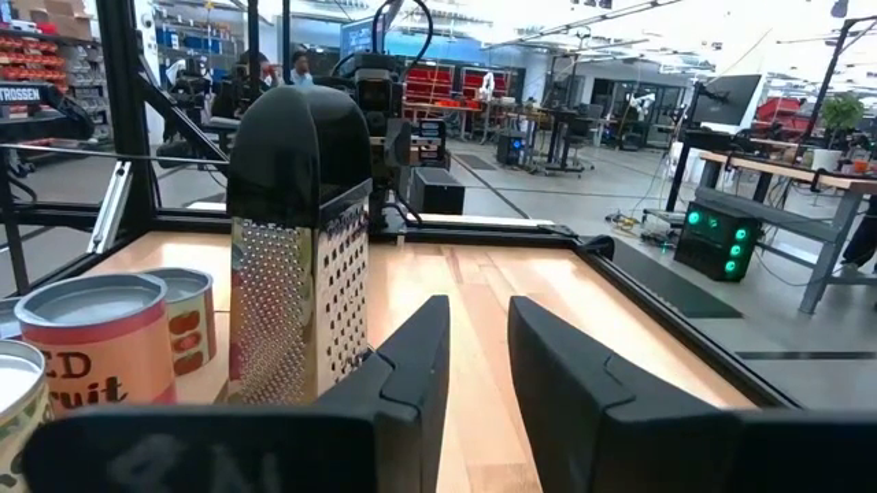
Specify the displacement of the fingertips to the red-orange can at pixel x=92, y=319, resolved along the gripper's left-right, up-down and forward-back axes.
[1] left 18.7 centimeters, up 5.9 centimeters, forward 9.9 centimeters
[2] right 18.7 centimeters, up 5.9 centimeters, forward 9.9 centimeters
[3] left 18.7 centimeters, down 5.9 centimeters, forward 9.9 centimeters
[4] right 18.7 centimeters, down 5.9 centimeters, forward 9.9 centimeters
3

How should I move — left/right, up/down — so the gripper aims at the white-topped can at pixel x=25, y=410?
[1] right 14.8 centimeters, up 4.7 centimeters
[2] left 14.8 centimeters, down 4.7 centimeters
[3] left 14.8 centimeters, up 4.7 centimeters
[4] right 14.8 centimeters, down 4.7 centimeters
2

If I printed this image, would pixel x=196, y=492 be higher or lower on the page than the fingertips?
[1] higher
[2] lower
2

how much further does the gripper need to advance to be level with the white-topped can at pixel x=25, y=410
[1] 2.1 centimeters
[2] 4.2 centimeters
1

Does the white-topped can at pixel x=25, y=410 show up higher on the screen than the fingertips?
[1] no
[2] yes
1

